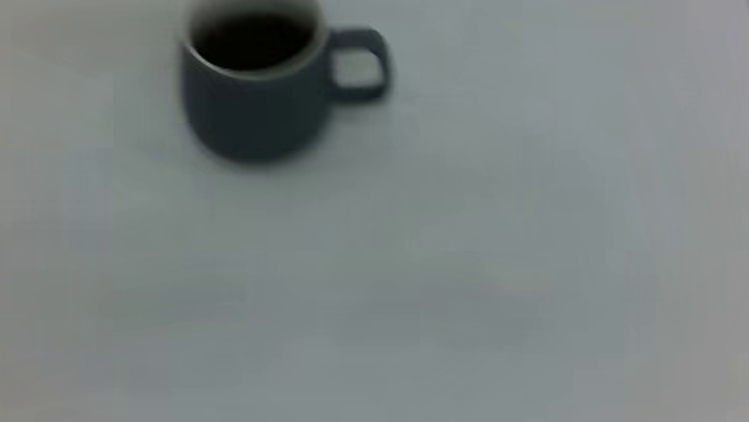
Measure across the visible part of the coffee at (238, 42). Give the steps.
True span ≈ 6.5 cm
Endpoints: (194, 42), (307, 42)
Apparent span = 307 - 194 = 113 px
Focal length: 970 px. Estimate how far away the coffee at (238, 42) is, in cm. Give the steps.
Distance = focal length * true span / apparent span = 970 * 6.5 / 113 = 55.8 cm
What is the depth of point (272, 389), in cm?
52.5
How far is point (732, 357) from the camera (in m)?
0.544
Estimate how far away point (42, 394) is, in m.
0.519
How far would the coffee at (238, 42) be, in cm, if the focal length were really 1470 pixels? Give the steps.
Distance = focal length * true span / apparent span = 1470 * 6.5 / 113 = 84.6 cm
